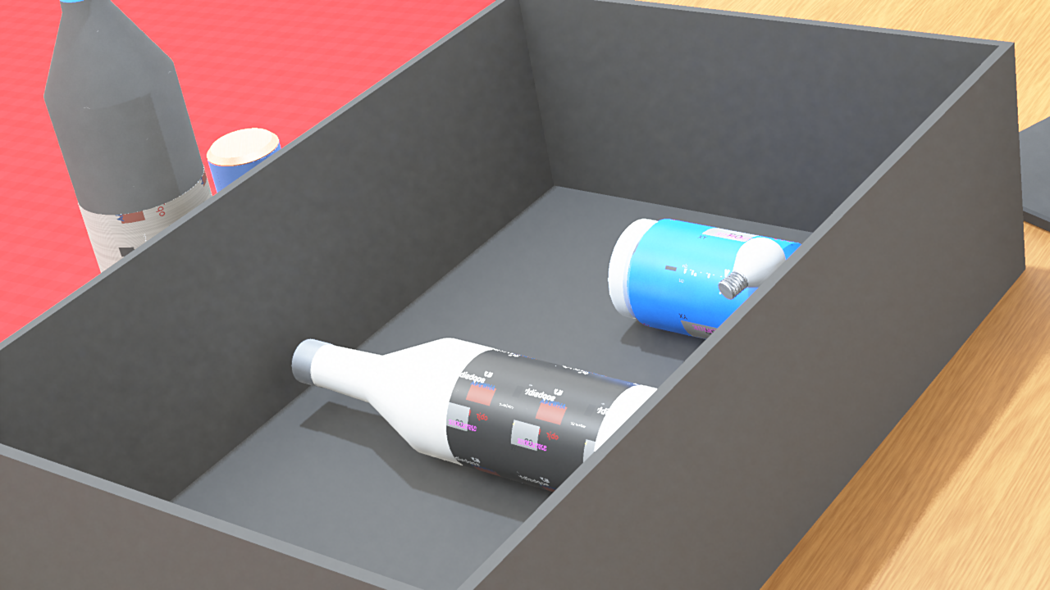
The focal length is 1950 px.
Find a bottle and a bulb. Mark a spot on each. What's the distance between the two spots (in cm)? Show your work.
Bottle: at (481, 404), depth ≈ 117.8 cm
Bulb: at (752, 266), depth ≈ 121.6 cm
Difference in the image plane ≈ 18.9 cm
Depth difference = 121.6 - 117.8 = 3.8 cm
Straight-line distance = sqrt(difference in the image plane^2 + depth difference^2) = sqrt(18.9^2 + 3.8^2) = 19.3 cm
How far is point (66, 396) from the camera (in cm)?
117.6
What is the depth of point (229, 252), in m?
1.266
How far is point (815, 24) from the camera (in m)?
1.320
